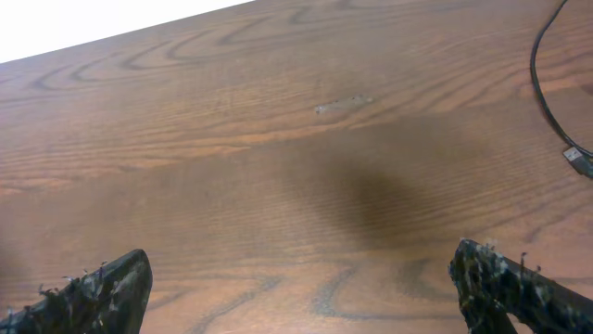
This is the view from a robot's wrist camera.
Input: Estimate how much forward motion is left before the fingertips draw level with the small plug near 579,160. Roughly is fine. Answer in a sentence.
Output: The fingertips would draw level with the small plug near 579,160 after a forward move of 23 cm.
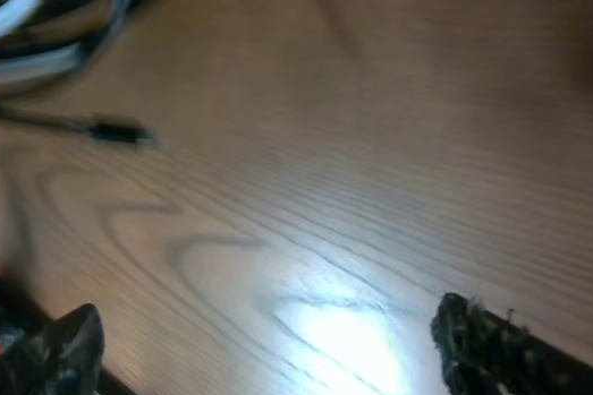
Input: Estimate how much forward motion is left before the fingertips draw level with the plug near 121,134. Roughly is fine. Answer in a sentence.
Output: The fingertips would draw level with the plug near 121,134 after a forward move of 26 cm.
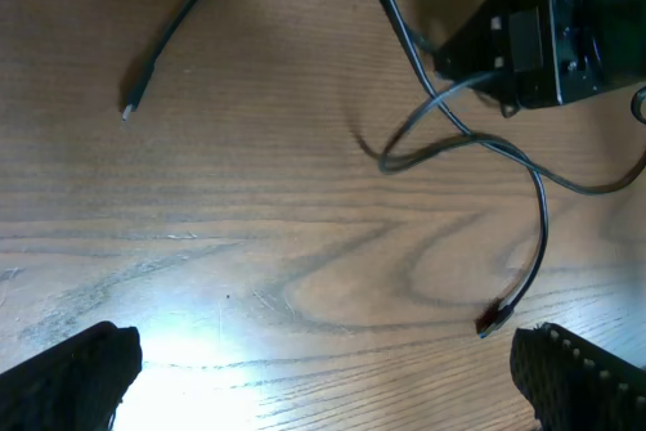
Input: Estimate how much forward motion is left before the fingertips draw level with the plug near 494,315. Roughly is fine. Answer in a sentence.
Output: The fingertips would draw level with the plug near 494,315 after a forward move of 19 cm.
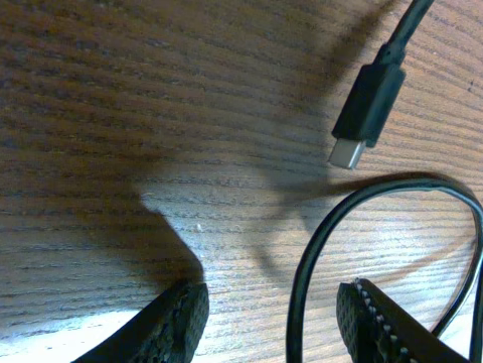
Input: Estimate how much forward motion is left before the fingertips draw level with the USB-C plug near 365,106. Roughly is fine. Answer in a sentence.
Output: The fingertips would draw level with the USB-C plug near 365,106 after a forward move of 1 cm.
